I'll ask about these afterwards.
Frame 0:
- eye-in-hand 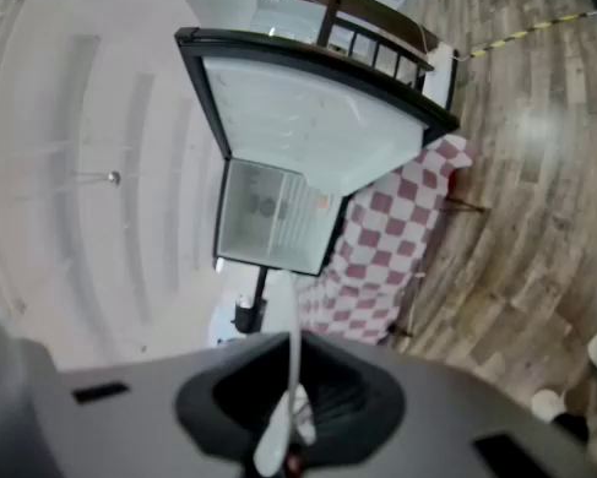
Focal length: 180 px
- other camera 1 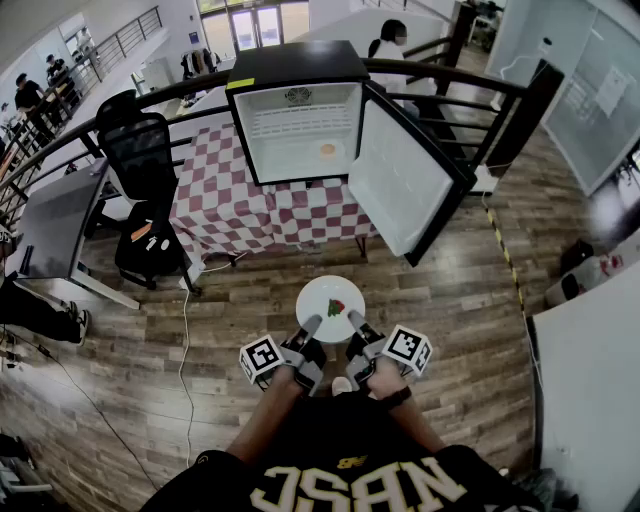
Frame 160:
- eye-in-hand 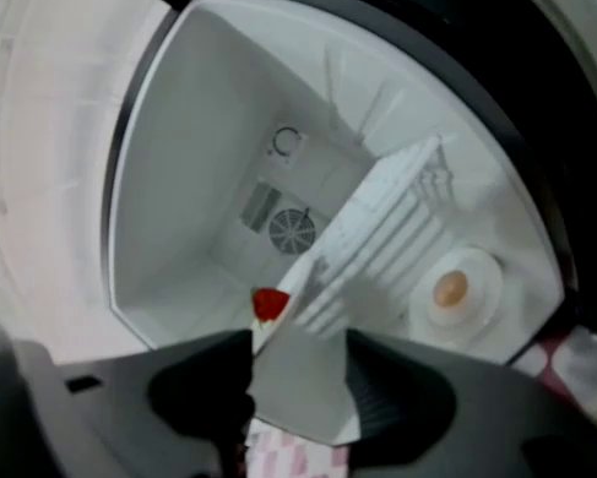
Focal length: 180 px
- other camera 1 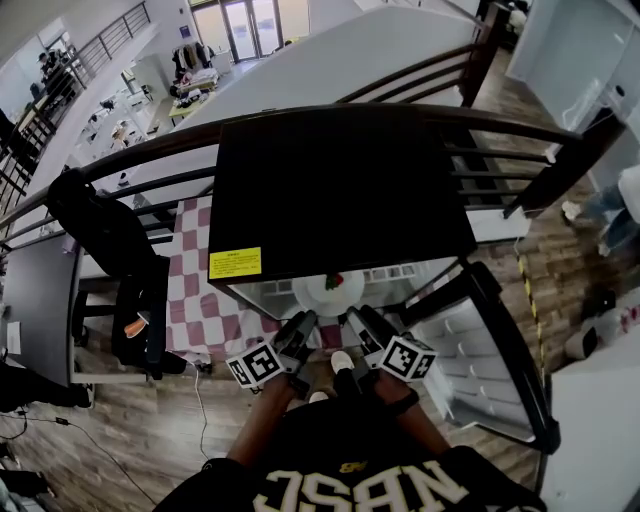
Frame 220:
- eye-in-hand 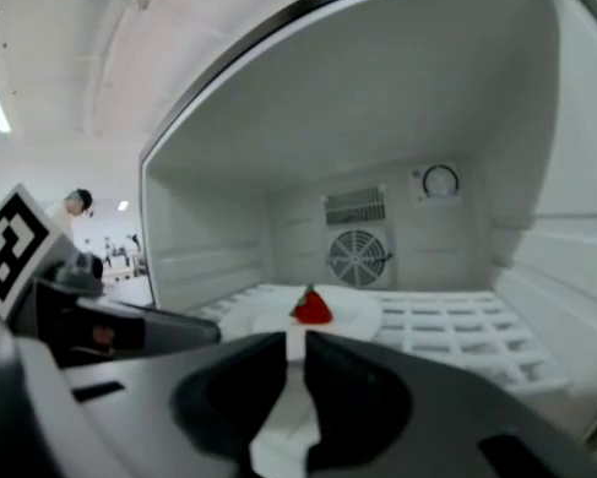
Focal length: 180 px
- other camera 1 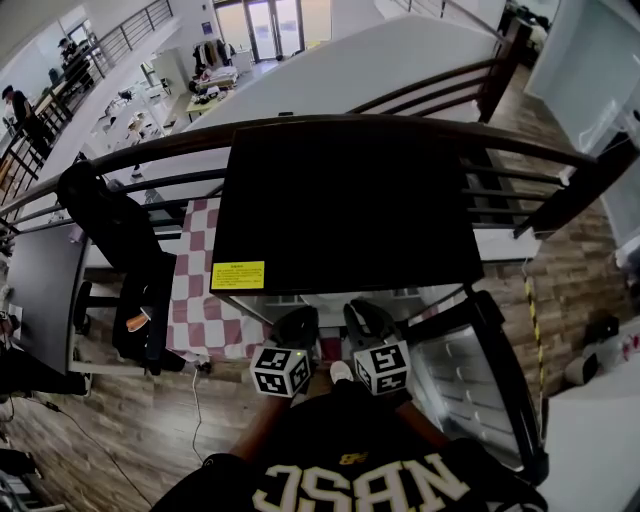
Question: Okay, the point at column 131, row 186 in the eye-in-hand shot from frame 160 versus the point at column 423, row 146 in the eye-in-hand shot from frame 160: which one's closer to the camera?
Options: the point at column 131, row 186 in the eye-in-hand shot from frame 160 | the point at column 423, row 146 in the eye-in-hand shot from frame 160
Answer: the point at column 423, row 146 in the eye-in-hand shot from frame 160

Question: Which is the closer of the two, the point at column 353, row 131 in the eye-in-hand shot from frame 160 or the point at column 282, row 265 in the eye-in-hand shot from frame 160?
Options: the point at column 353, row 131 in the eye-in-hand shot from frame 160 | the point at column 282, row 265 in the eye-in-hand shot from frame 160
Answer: the point at column 353, row 131 in the eye-in-hand shot from frame 160

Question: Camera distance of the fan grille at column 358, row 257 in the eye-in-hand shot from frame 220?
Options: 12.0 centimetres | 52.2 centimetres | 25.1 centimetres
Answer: 25.1 centimetres

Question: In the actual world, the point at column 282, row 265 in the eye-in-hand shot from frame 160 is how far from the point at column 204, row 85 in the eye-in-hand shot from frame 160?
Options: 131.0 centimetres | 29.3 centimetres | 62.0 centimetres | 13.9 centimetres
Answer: 29.3 centimetres

